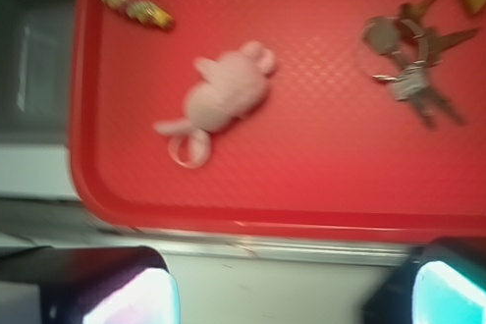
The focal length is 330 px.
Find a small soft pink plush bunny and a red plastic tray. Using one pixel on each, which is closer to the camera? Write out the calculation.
Small soft pink plush bunny: at (234, 87), depth ≈ 23.6 cm
Red plastic tray: at (334, 161), depth ≈ 25.9 cm
Compare the depths: 23.6 < 25.9
Closer to the camera: small soft pink plush bunny
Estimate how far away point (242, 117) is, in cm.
26.5
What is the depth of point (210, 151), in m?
0.269
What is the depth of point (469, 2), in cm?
24.2
